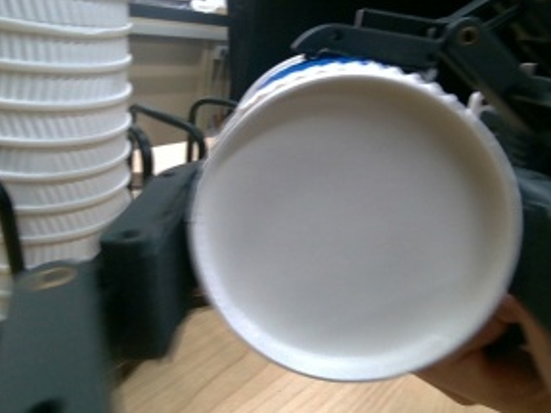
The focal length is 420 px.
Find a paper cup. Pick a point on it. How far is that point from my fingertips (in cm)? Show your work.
Where the fingertips would meet: at (339, 211), depth ≈ 11.4 cm
Paper cup: at (356, 218), depth ≈ 9.1 cm
Ahead = object depth - fingertip depth = 9.1 - 11.4 = -2.3 cm
Right of the fingertips ≈ 0.2 cm
Down from the fingertips ≈ 0.0 cm
Total distance = sqrt(ahead^2 + right^2 + down^2) = sqrt((-2.3)^2 + 0.2^2 + 0.0^2) = 2.3 cm
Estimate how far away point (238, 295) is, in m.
0.092
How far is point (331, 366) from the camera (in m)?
0.090
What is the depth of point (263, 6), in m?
1.395
